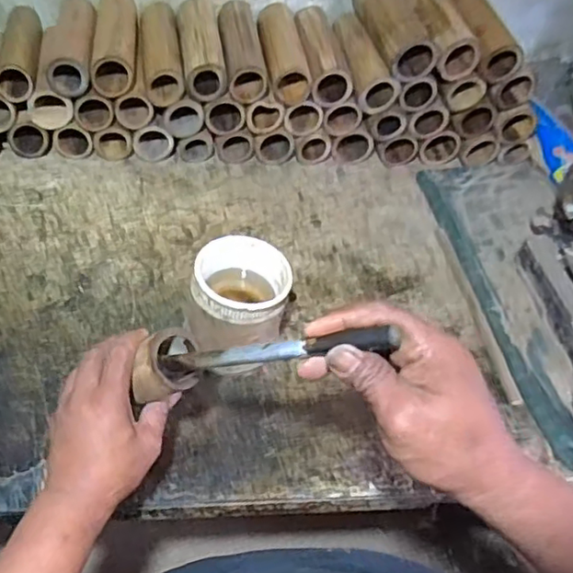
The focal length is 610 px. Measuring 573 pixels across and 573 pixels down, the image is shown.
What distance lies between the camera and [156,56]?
79.8cm

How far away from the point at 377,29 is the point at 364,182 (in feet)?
0.649

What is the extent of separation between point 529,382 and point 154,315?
0.423m

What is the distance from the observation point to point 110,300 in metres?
0.696

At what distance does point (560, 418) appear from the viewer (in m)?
0.692

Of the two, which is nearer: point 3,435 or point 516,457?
point 516,457

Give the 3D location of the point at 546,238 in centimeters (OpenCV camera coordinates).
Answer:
(30.5, -5.2, 82.8)

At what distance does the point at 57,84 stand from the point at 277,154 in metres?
0.330

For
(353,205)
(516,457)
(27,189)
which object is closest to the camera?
(516,457)

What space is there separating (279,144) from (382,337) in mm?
633

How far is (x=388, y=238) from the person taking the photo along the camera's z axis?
850mm

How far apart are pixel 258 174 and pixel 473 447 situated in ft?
2.045

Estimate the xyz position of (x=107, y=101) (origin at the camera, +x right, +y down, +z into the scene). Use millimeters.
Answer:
(-246, -242, 795)

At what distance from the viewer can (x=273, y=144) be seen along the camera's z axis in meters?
0.931

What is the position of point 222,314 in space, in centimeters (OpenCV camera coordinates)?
(-7.0, 3.0, 59.9)

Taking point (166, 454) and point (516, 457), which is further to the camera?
point (166, 454)

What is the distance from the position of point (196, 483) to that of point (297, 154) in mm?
519

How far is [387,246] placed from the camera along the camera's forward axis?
0.841 m

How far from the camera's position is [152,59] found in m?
0.798

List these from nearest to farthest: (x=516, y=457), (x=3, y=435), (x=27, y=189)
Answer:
(x=516, y=457)
(x=3, y=435)
(x=27, y=189)

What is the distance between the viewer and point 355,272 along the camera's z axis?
79.7 centimetres

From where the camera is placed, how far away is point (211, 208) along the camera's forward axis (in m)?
0.830

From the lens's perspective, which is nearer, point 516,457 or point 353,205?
point 516,457
